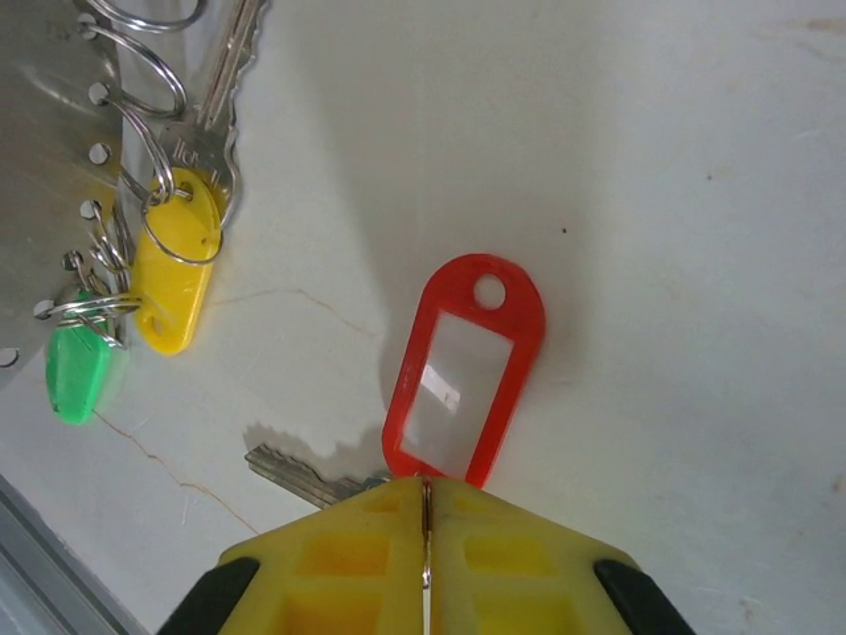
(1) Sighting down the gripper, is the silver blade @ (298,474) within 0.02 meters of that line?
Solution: no
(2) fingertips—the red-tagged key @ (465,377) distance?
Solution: 0.024 meters
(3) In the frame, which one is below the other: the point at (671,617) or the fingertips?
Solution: the point at (671,617)
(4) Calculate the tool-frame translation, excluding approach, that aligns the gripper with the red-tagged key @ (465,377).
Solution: 0.007 meters right, 0.021 meters up
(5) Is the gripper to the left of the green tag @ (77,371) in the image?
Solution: no
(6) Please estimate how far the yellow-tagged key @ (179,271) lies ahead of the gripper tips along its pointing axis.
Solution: 0.039 meters
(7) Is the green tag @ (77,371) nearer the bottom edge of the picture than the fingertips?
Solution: no
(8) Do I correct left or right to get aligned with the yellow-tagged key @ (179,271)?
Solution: left
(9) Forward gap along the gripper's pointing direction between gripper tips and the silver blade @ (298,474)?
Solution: 0.021 meters
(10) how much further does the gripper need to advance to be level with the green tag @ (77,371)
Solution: 0.052 meters
